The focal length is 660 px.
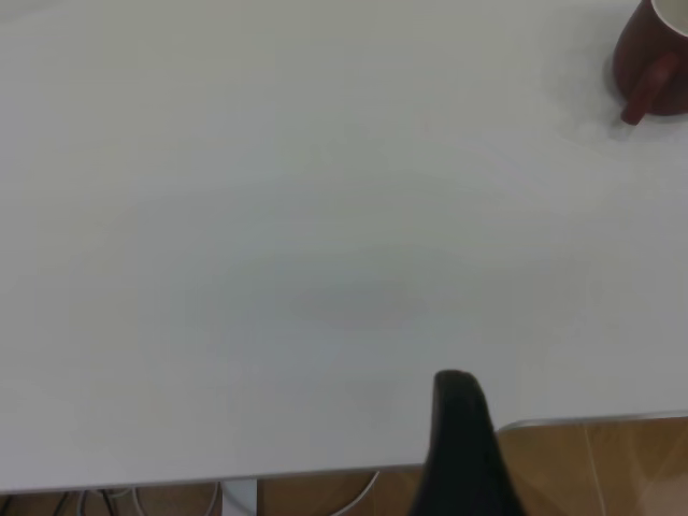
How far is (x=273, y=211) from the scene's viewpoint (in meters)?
0.53

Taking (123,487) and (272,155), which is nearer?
(123,487)

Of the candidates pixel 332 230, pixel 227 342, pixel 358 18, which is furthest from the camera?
pixel 358 18

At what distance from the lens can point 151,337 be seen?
1.592 ft

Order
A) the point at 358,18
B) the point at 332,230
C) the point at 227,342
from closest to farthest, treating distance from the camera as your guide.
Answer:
the point at 227,342 → the point at 332,230 → the point at 358,18

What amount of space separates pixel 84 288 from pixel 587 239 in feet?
1.27

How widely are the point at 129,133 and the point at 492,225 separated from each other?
1.026 ft

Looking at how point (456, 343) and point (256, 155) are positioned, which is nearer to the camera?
point (456, 343)

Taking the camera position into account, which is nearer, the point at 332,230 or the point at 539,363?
the point at 539,363

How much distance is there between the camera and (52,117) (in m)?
0.57

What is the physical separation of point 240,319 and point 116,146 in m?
0.19

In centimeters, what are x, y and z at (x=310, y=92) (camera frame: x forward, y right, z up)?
(57.6, -3.6, 15.1)

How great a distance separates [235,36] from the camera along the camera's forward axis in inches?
23.81

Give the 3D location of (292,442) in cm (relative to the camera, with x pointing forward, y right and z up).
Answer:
(45.2, -4.0, -12.1)

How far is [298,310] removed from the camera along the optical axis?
1.615ft

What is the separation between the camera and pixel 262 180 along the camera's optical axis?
54.0 cm

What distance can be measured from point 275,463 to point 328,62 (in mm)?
348

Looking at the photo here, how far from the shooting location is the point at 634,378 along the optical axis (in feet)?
1.53

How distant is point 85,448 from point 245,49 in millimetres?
362

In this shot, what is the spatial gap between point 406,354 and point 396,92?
0.775ft

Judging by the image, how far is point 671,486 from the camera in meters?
1.16

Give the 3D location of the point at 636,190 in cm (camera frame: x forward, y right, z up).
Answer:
(52.9, 22.8, 6.0)

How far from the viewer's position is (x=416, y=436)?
0.10 metres
